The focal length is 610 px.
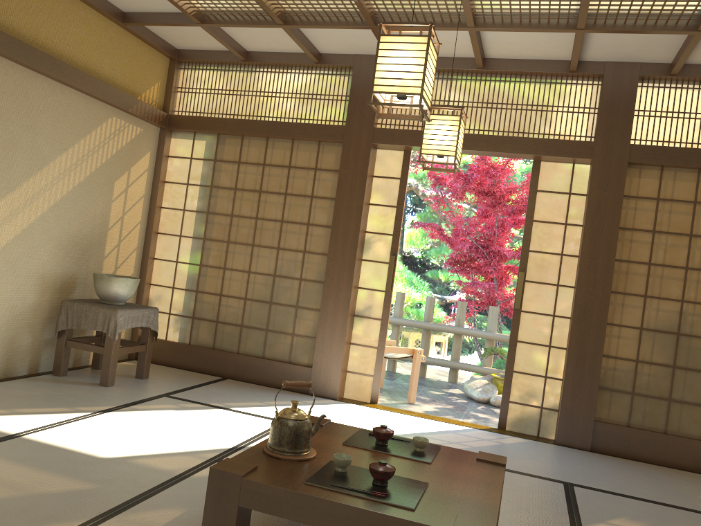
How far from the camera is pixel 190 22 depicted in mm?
4917

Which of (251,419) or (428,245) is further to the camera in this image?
(428,245)

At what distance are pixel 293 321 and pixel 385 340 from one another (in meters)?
0.84

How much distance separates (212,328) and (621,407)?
11.6 feet

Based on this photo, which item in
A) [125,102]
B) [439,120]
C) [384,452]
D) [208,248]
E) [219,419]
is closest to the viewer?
[384,452]

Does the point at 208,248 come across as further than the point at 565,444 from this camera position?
Yes

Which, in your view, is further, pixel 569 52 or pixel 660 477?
pixel 569 52

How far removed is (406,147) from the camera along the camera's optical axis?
5238 mm

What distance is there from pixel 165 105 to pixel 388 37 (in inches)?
153

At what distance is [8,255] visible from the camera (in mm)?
4381

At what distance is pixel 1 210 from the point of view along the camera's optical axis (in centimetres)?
428

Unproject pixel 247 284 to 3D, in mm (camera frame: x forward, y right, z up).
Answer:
(5633, -947, -194)

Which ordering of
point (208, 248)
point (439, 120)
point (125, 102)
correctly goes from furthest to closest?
point (208, 248)
point (125, 102)
point (439, 120)

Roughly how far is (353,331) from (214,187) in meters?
1.89

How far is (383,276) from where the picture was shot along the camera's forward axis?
5.39 meters

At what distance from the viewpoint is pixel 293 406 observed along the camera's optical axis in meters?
2.50

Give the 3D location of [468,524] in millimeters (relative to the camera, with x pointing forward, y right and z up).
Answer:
(1980, 379, -845)

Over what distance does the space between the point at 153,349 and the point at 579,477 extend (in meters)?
3.88

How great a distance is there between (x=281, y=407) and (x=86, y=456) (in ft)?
5.93

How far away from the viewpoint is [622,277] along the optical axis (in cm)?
475

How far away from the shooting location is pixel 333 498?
81.7 inches

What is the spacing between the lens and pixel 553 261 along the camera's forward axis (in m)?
5.00

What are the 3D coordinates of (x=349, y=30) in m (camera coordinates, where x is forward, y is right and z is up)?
(4.86, -0.01, 1.84)
